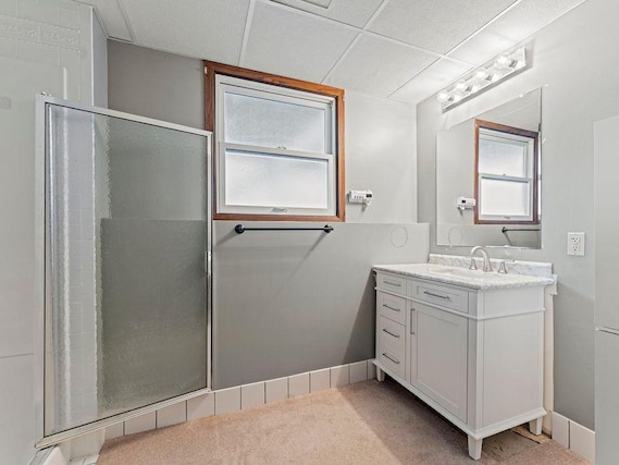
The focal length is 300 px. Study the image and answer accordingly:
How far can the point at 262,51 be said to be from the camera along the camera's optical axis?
193 centimetres

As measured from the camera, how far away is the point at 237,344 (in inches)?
80.7

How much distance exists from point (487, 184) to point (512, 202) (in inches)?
9.0

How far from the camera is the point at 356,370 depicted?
7.64ft

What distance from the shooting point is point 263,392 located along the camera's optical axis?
6.84 ft

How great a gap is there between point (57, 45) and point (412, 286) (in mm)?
2359

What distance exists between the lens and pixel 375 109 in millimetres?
2517

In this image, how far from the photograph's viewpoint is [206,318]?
194 centimetres

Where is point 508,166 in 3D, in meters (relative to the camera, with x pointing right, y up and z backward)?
(1.32, 0.44, -1.93)

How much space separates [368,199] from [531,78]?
4.20 ft

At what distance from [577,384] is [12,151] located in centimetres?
303

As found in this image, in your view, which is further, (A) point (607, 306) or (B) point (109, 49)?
(B) point (109, 49)

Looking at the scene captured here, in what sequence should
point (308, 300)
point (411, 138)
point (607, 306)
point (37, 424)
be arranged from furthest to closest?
point (411, 138) > point (308, 300) > point (37, 424) > point (607, 306)

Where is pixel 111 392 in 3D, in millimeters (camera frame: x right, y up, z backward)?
(-1058, -859, -1656)

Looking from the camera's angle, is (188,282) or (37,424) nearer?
(37,424)

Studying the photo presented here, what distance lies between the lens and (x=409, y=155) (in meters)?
2.67

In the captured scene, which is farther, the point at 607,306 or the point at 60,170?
the point at 60,170

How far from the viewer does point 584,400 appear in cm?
147

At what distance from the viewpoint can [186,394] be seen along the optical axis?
72.7 inches

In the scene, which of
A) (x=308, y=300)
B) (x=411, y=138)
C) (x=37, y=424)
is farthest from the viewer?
(x=411, y=138)

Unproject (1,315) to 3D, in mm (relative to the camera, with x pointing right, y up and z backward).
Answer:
(-1431, -386, -1459)

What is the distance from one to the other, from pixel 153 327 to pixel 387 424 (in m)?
1.50

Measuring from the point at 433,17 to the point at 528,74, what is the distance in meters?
0.72
